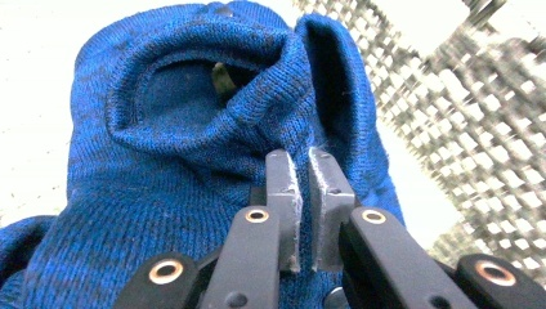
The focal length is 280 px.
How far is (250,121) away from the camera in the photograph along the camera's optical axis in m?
0.097

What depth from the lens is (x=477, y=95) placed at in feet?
0.469

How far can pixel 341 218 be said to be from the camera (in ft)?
0.268

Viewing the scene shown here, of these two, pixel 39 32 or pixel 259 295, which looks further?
pixel 39 32

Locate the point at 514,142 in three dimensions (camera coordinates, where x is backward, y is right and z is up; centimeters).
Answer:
(-14.0, 12.2, 0.6)

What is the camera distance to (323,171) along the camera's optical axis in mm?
93

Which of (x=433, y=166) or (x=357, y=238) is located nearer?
(x=357, y=238)

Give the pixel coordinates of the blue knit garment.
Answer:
(195, 160)

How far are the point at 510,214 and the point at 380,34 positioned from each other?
0.435 ft

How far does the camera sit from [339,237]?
0.081 metres

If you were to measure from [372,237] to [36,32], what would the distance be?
26.1cm

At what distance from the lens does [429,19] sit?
0.142 meters

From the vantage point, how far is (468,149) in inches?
6.52

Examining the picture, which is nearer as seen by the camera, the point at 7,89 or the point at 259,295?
the point at 259,295

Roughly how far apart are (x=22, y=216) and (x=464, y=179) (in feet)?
0.888

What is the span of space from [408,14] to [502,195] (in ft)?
0.384

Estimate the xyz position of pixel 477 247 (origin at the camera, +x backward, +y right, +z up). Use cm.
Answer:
(-19.2, 14.2, -6.5)

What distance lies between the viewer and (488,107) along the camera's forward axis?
0.464 ft
